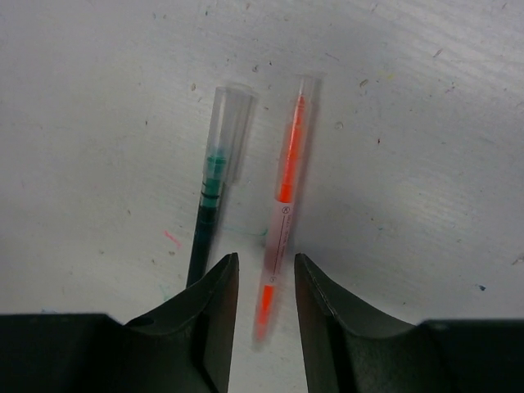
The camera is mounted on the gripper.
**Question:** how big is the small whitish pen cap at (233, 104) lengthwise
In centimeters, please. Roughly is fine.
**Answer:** around 4 cm

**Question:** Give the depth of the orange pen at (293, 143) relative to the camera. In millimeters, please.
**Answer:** around 142 mm

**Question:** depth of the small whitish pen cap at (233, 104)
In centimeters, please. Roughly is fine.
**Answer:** around 14 cm

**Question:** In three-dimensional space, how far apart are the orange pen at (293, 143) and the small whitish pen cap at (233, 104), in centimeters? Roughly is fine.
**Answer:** around 3 cm

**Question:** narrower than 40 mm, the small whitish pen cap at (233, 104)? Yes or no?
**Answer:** yes

